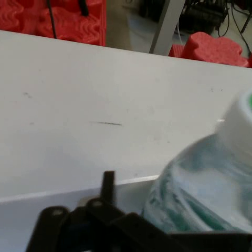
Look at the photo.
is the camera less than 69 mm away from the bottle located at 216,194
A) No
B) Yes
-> A)
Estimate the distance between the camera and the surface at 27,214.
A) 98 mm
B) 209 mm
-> B)
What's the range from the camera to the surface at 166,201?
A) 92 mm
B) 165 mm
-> B)
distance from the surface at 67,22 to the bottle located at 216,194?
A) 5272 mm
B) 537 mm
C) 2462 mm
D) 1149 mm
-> B)
